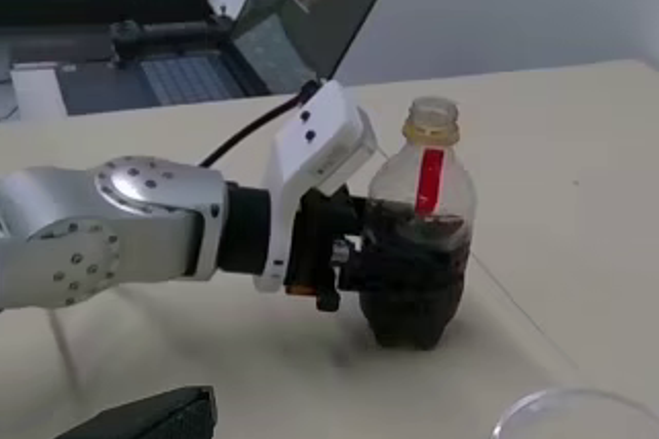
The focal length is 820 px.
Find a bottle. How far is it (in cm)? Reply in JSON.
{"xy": [421, 191], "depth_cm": 43.1}
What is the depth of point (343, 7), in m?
0.934
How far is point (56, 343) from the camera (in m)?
0.482
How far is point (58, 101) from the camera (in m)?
1.012
